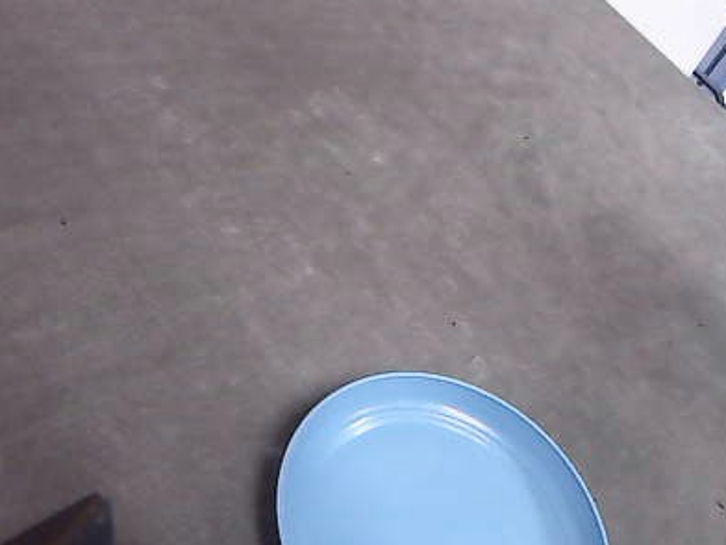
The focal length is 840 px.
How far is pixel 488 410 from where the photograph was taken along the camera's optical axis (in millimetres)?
527

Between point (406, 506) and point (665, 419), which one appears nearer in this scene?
point (406, 506)

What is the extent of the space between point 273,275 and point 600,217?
1.119 ft

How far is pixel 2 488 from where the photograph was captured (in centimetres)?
41.4

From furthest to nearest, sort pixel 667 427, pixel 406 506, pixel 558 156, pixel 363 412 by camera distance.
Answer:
pixel 558 156 → pixel 667 427 → pixel 363 412 → pixel 406 506

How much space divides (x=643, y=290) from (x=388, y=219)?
0.235 meters

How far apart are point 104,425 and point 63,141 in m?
0.227

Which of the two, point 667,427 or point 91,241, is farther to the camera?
point 667,427

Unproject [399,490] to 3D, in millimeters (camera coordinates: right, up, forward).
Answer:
(21, -126, 479)

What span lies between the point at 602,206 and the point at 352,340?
336 mm

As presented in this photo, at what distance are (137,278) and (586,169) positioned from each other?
1.529 ft

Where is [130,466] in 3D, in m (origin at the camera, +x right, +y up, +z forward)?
(-0.120, -0.101, 0.443)

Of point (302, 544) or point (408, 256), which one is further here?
point (408, 256)

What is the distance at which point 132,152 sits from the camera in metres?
0.607

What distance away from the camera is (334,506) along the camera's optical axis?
45.5cm

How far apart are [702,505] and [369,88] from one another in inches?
17.82

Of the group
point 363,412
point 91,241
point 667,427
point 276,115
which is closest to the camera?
point 363,412

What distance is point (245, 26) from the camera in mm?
771

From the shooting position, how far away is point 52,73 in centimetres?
63.6

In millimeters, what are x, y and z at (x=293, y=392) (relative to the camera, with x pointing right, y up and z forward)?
(-42, -72, 510)

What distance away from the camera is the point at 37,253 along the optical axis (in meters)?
0.519

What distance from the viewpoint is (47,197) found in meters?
0.553

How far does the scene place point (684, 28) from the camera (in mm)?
1481
